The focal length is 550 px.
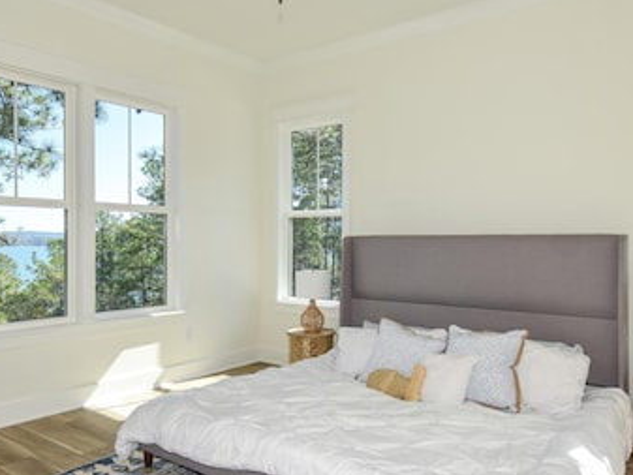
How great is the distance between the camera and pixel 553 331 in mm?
3543

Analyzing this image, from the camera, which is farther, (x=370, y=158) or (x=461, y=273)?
(x=370, y=158)

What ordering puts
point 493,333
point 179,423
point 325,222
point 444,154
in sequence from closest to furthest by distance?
point 179,423
point 493,333
point 444,154
point 325,222

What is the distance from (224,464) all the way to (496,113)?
3.17 m

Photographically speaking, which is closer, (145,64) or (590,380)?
(590,380)

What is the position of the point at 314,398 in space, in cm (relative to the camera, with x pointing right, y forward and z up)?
(-1, 295, -88)

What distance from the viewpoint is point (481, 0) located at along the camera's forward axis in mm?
4176

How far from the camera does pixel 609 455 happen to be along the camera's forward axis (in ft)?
8.22

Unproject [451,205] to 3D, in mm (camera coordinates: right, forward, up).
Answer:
(1074, 4373, 251)

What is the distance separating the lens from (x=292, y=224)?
5596mm

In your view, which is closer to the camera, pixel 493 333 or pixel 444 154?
pixel 493 333

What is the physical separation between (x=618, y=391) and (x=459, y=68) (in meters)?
2.59

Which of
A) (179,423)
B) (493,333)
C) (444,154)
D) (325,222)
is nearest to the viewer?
(179,423)

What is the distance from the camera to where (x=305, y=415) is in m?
2.67

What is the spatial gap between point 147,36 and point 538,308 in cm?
379

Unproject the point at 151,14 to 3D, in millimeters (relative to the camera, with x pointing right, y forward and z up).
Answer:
(-1357, 4478, 1828)

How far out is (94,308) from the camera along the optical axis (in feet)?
14.2

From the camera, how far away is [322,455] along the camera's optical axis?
2.24 metres

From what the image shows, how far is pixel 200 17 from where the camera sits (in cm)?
453

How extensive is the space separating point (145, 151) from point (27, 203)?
1166mm

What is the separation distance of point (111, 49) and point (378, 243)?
2.68 meters

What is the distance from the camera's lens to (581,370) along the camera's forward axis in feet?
9.99

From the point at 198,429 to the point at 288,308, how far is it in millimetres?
2868
